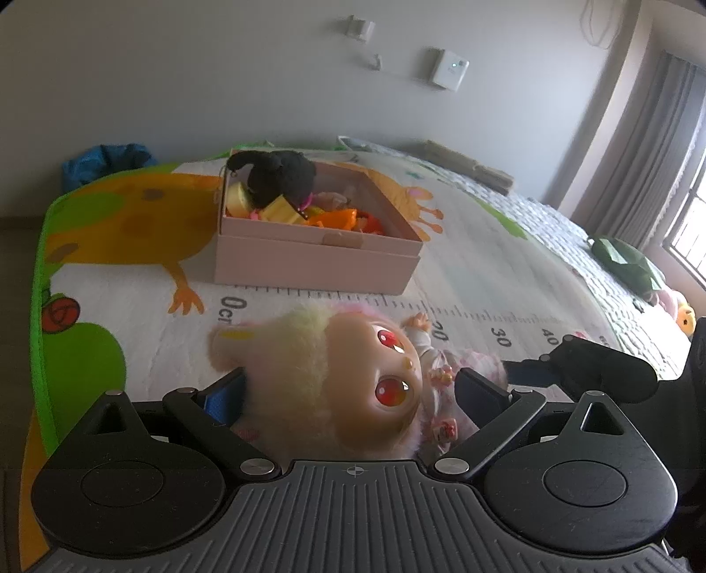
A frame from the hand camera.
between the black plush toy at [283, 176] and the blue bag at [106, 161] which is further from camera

The blue bag.

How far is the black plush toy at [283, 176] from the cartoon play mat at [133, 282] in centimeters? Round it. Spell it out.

Eighteen centimetres.

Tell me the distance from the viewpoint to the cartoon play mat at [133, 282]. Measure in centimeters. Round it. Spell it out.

Twenty-four centimetres.

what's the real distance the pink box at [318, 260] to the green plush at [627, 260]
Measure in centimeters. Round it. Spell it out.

One hundred forty-six centimetres.

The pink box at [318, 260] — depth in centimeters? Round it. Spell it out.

Twenty-nine centimetres.

